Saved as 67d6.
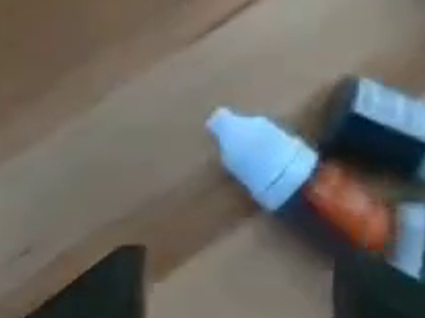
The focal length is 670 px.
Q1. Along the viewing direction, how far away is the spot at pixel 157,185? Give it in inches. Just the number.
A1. 6.6

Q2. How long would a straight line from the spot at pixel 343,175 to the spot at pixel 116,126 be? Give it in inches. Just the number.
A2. 2.3

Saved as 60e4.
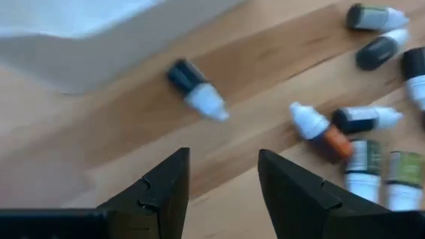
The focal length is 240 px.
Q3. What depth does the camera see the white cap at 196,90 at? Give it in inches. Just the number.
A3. 6.3

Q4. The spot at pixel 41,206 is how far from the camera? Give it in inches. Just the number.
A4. 5.5

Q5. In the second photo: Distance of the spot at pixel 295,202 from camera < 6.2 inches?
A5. Yes

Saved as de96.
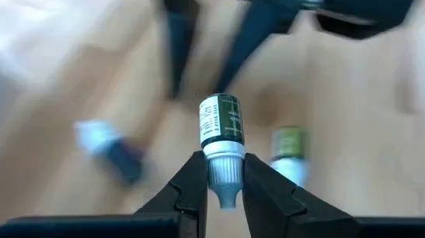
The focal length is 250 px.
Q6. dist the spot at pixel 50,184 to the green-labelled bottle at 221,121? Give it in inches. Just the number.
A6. 4.3

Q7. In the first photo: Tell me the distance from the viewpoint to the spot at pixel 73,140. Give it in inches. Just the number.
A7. 6.5

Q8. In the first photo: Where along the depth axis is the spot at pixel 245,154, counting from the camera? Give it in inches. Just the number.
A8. 6.3

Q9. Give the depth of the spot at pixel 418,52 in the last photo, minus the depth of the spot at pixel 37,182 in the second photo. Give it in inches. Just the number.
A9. 3.8

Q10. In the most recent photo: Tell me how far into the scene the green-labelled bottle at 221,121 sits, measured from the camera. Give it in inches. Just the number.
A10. 4.1

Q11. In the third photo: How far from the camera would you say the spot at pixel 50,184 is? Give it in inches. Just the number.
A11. 5.5

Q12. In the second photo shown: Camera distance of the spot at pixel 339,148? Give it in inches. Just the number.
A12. 6.4

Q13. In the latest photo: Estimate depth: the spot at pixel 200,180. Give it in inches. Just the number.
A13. 3.0

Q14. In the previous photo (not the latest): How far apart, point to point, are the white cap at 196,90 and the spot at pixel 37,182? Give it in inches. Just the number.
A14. 4.4

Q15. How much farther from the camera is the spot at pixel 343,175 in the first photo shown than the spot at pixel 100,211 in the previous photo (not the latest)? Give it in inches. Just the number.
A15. 5.0

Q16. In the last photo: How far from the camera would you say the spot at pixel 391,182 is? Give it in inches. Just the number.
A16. 6.6

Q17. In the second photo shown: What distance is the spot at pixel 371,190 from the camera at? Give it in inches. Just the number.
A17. 6.3

